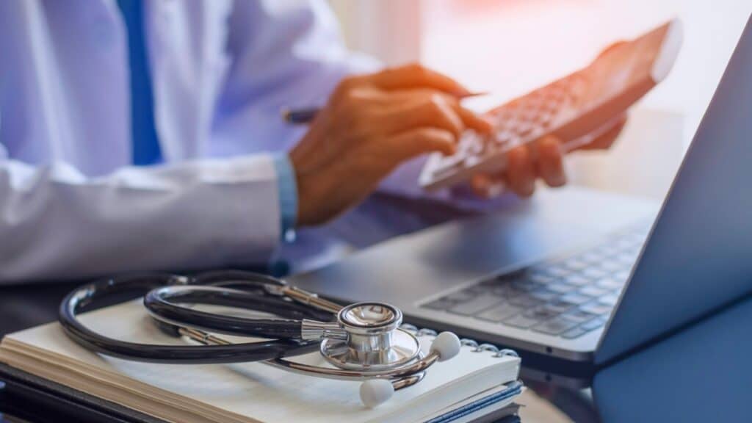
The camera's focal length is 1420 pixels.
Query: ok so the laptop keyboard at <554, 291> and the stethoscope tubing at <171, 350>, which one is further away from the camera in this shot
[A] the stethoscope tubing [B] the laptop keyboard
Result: [B]
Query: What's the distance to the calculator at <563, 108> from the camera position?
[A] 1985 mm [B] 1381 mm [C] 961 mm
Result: [C]
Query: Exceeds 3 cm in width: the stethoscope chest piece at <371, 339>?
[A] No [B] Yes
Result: [B]
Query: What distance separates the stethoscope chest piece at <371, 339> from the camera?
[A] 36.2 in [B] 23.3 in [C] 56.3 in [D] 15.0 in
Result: [B]
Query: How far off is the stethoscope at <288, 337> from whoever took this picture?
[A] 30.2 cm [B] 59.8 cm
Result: [B]
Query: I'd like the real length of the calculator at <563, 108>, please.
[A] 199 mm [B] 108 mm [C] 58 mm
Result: [A]
